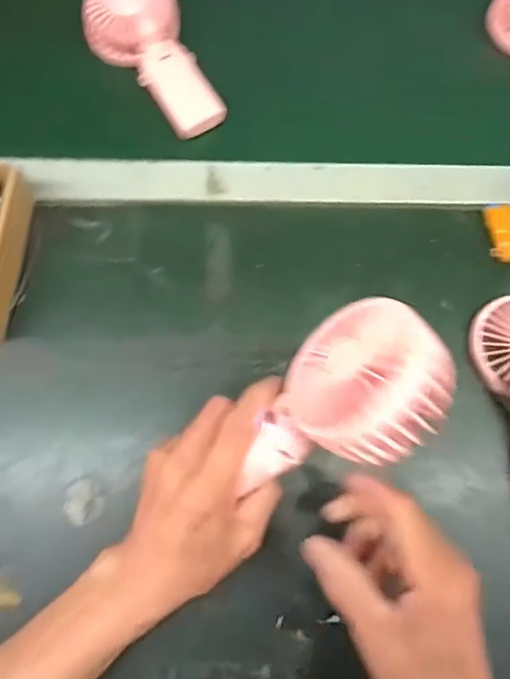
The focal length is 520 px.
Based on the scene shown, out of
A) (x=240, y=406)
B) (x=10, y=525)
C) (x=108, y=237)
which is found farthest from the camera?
(x=108, y=237)

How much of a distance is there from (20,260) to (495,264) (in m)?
0.409

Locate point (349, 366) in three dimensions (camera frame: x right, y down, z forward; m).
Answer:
(0.051, 0.013, 0.292)

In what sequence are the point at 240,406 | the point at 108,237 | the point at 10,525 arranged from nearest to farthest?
the point at 240,406 → the point at 10,525 → the point at 108,237

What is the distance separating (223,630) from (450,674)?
0.156 meters

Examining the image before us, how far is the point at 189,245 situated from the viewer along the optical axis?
43.8 cm

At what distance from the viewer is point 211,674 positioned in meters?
0.380

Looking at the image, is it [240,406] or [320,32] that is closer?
[240,406]

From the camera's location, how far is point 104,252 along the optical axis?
427 mm

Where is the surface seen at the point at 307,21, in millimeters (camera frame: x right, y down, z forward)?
(78, -468, 704)

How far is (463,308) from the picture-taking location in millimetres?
459

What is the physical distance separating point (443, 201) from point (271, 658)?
38.2 centimetres

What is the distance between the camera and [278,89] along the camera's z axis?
745mm

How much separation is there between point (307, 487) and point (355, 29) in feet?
2.125

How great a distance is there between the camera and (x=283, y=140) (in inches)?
30.70

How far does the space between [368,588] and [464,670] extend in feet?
0.183

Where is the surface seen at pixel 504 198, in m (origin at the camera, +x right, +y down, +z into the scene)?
(0.217, -0.127, 0.453)

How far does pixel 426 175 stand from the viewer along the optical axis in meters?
0.462

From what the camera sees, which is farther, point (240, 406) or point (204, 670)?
point (204, 670)

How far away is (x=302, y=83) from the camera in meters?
0.746

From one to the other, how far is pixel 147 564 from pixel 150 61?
41.6cm

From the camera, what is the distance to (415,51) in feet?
2.345

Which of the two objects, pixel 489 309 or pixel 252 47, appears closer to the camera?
pixel 489 309
